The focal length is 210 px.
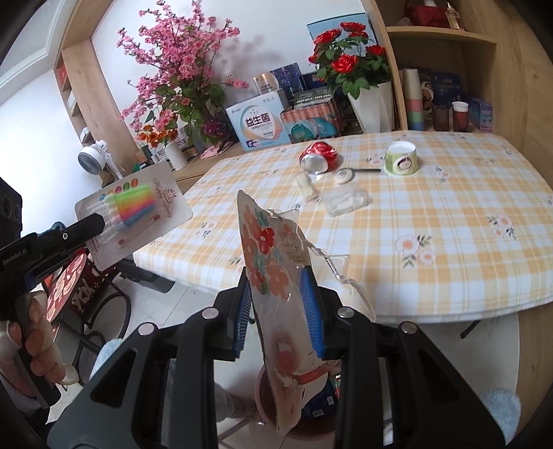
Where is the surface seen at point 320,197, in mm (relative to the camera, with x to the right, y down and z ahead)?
(92, -51, 439)

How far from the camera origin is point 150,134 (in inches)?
43.18

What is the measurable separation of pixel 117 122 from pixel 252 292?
230.8 cm

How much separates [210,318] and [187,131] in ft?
4.454

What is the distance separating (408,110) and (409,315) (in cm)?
64.7

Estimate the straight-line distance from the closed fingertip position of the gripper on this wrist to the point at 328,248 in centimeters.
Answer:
21.4

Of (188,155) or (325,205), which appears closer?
(325,205)

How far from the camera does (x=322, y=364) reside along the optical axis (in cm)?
10.5

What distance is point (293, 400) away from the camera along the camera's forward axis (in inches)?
3.36

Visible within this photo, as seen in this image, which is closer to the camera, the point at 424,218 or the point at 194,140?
the point at 424,218

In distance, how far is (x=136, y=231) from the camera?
6.34 inches

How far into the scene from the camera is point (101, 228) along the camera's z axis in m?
0.136

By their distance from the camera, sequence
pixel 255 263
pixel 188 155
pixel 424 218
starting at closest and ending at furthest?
pixel 255 263, pixel 424 218, pixel 188 155

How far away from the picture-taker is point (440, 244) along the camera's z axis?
24.8cm

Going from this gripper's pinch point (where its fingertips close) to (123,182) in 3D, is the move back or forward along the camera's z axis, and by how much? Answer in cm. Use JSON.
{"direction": "forward", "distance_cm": 3.0}

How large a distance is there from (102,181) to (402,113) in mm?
2615

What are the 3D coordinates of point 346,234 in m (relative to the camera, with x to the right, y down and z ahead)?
(0.114, 0.022, 0.335)

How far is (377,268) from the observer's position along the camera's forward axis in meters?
0.267

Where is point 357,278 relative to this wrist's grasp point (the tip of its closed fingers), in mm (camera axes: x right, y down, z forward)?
(108, 41, 138)

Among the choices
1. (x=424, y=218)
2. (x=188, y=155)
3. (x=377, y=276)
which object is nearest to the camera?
(x=377, y=276)

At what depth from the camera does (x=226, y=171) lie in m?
0.776

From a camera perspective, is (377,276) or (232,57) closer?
(377,276)

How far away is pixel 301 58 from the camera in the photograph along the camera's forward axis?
0.808 meters

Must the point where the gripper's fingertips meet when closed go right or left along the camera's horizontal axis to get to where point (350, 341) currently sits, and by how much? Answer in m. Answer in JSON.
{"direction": "right", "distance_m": 0.024}

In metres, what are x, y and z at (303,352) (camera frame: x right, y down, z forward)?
(0.015, 0.076, 0.106)

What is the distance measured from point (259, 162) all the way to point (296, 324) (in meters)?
0.668

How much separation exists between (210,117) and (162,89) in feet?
1.154
